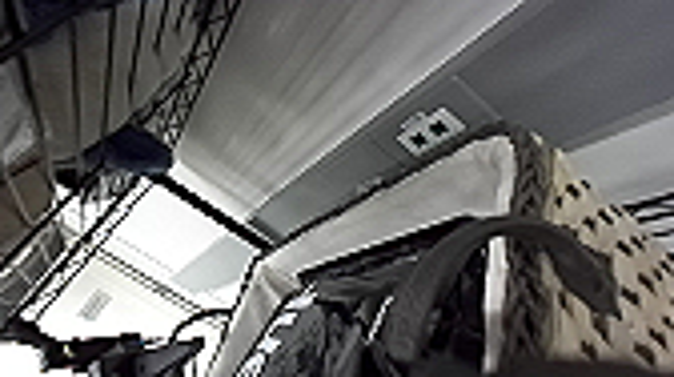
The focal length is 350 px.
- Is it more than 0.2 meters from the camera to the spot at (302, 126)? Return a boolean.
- true
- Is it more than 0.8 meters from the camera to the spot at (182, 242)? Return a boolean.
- true
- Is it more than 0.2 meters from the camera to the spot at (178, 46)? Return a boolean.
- true
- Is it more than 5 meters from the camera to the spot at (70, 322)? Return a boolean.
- false
